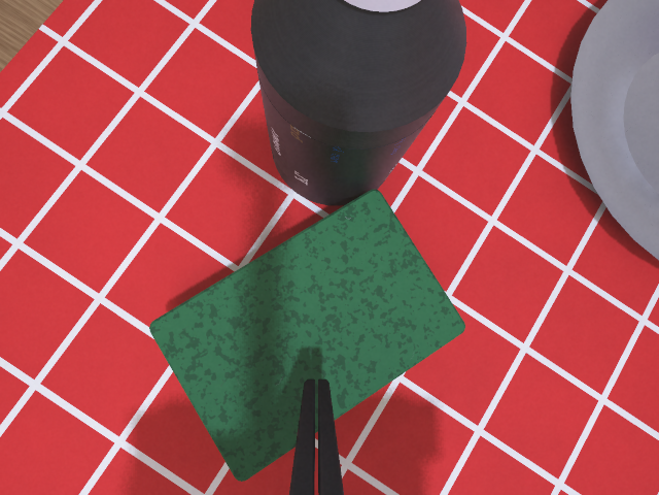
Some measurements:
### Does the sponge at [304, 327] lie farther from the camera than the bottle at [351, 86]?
yes

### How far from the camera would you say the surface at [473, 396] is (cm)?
20 centimeters

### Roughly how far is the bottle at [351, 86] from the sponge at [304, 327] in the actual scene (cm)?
10 centimeters

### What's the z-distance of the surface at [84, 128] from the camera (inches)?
8 inches

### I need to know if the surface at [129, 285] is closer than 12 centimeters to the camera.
no

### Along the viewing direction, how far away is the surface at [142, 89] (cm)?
20 centimeters

